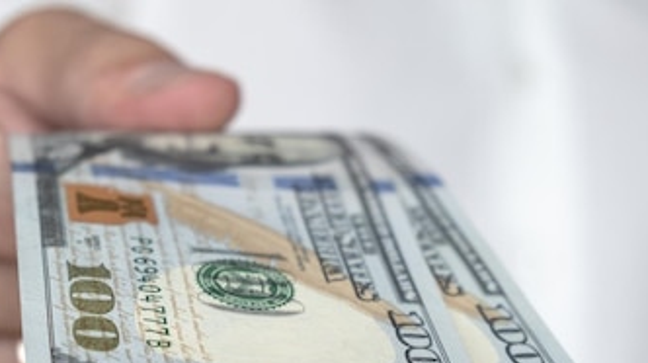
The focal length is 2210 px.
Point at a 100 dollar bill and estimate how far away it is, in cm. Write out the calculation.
Position in the image: (229, 270)
Endpoints: (18, 223), (451, 321)
Apparent span = sqrt((451 - 18)^2 + (321 - 223)^2) = 444 px
True span: about 6.8 cm
Distance from the camera = focal length * true span / apparent span = 2210 * 6.8 / 444 = 33.8 cm
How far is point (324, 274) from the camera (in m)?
0.346
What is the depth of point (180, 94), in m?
0.369
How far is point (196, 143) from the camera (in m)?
0.379
